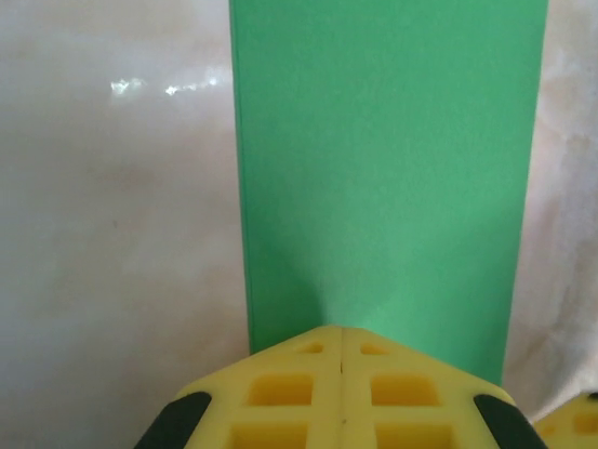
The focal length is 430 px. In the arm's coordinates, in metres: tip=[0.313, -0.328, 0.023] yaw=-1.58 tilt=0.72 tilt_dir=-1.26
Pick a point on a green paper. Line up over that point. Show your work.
Green paper: at (387, 43)
Where the gripper would land: (324, 335)
Error right in the image: about 0.016 m
Error up in the image: about 0.064 m
Image right, in the arm's axes = (cos(yaw), sin(yaw)) = (cos(-1.58), sin(-1.58)) = (-0.009, -1.000)
Image up, in the arm's axes = (-sin(yaw), cos(yaw)) = (1.000, -0.009)
Move = error right * image right + error up * image up = 0.016 * (-0.009, -1.000) + 0.064 * (1.000, -0.009) = (0.064, -0.017) m
Target = tip + move = (0.313, -0.328) + (0.064, -0.017) = (0.377, -0.345) m
Length of the move = sqrt(0.064^2 + (-0.017)^2) = 0.066 m
Lined up to begin with (within 0.02 m)? 0.066 >= 0.02, so no
